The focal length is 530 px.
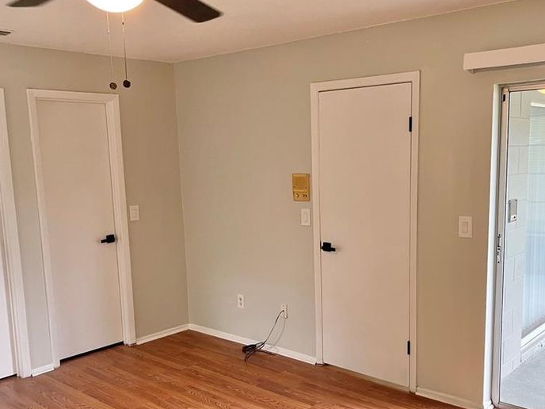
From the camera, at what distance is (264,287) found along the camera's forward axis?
172 inches

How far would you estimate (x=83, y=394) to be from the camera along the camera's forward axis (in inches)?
146

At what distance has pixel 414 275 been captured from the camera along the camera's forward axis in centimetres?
338

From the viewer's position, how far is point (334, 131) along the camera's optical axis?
3.72 meters

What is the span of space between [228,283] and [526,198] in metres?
2.52

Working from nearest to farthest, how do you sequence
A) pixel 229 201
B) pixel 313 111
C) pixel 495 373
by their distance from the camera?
pixel 495 373, pixel 313 111, pixel 229 201

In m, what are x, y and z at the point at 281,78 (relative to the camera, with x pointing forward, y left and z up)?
(4.04, -0.07, 0.94)

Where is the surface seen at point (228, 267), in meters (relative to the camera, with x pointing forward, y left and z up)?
(4.64, 0.38, -0.55)

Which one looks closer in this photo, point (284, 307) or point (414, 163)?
point (414, 163)

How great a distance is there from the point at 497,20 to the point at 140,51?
266 centimetres

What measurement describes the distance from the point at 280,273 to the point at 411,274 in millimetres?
1183

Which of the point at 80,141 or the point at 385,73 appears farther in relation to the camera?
the point at 80,141

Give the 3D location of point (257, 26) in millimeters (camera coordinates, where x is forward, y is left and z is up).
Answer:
(3481, 94, 1134)

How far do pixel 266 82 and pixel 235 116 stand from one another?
44 cm

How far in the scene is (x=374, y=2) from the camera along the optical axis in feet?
9.56

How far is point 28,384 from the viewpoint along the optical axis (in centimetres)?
391

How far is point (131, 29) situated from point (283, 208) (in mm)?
1624

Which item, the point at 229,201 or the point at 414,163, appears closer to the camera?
the point at 414,163

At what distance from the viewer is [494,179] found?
3.05m

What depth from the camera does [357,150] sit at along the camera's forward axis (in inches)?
142

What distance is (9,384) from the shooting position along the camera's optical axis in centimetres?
392

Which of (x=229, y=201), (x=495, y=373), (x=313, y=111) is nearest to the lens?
(x=495, y=373)

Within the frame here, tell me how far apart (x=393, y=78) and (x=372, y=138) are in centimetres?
40
